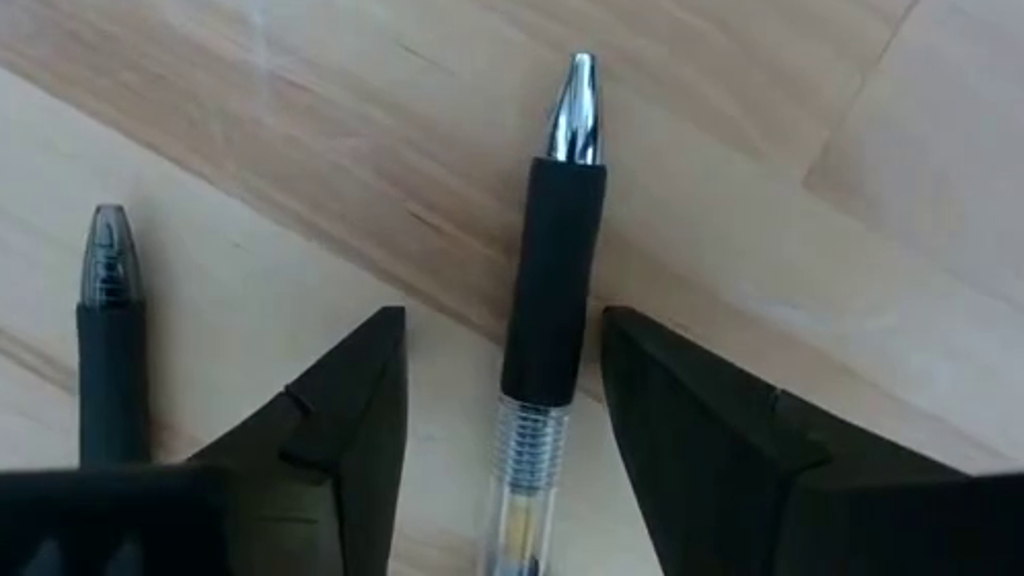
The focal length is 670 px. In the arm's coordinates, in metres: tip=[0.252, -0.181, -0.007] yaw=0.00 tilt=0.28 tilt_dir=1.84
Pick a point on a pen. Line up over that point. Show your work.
Pen: at (568, 173)
Going straight down, the gripper lands at: (504, 328)
Offset right in the picture: about 0.009 m
Offset up in the picture: about 0.026 m
Picture right, in the arm's axes = (cos(yaw), sin(yaw)) = (cos(0.00), sin(0.00)) = (1.000, 0.000)
Picture up, in the arm's axes = (-sin(yaw), cos(yaw)) = (0.000, 1.000)
Move = offset right * picture right + offset up * picture up = 0.009 * (1.000, 0.000) + 0.026 * (0.000, 1.000) = (0.009, 0.026) m
Goal = tip + move = (0.252, -0.181) + (0.009, 0.026) = (0.261, -0.155) m
Distance to move = sqrt(0.009^2 + 0.026^2) = 0.028 m
Lined up before the move (within 0.02 m)? 0.028 >= 0.02, so no
